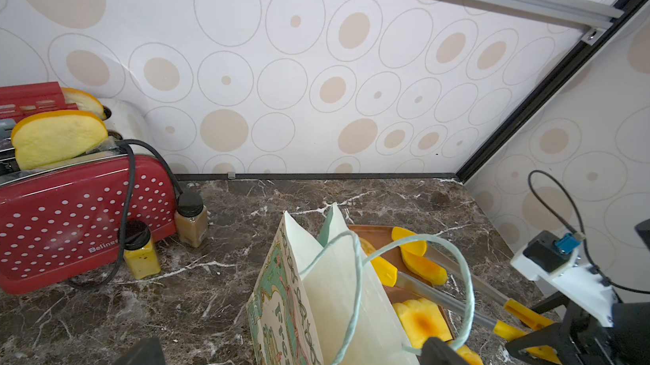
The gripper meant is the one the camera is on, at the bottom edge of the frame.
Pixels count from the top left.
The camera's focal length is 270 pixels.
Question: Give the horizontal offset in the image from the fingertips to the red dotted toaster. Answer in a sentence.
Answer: I'd say 31.9 cm left.

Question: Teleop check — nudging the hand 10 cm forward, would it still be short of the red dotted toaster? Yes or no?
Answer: Yes

